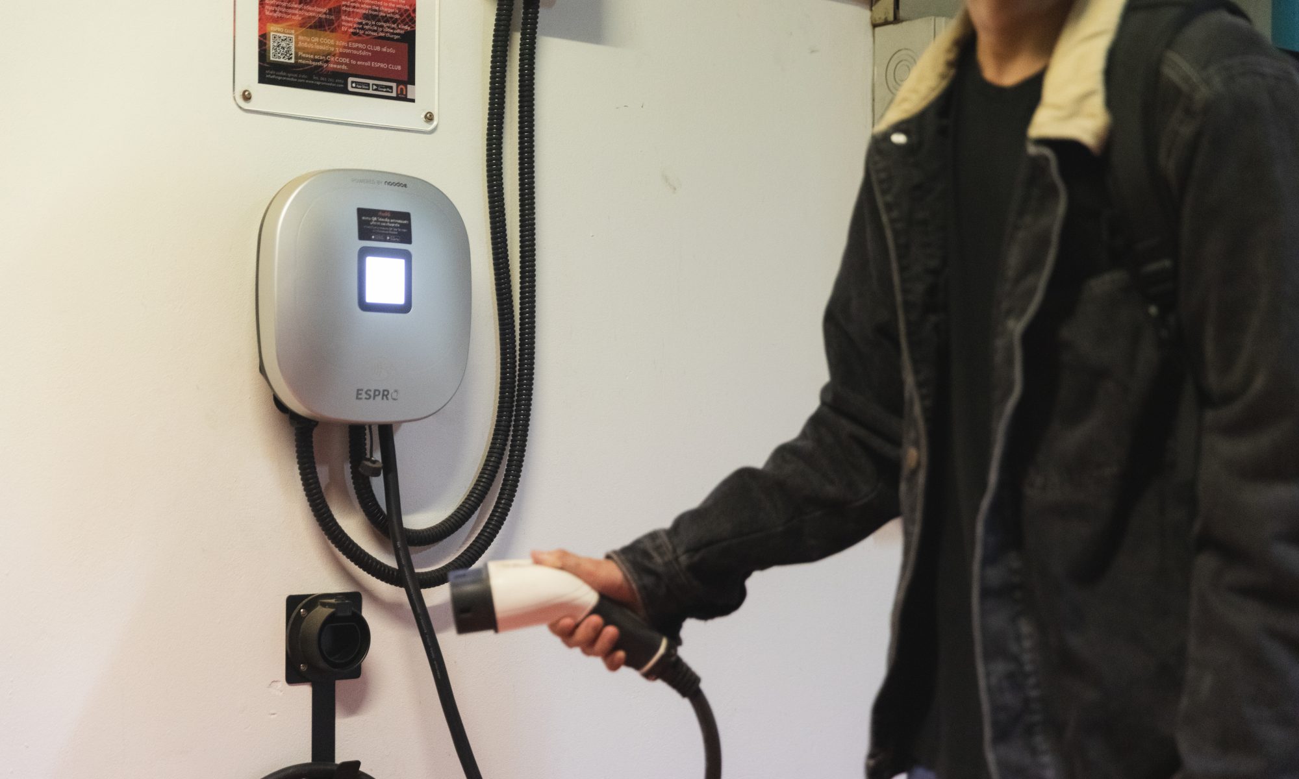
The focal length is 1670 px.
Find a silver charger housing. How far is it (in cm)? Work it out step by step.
Pixel: (364, 297)
Edge pixels: (353, 170), (371, 422)
Size in the image = √((371 - 353)² + (422 - 170)²) = 253 px
Actual size ≈ 32.7 cm
Depth = focal length × actual size / size in the image = 1670 × 32.7 / 253 = 215.8 cm
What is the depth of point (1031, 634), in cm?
147.4
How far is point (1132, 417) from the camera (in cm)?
142.4
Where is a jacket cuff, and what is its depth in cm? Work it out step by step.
Pixel: (656, 580)
Edge pixels: (638, 539), (679, 641)
Size in the image = √((679 - 638)² + (641 - 539)²) = 110 px
Actual size ≈ 11.6 cm
Depth = focal length × actual size / size in the image = 1670 × 11.6 / 110 = 176.1 cm
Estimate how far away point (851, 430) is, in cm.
175.5
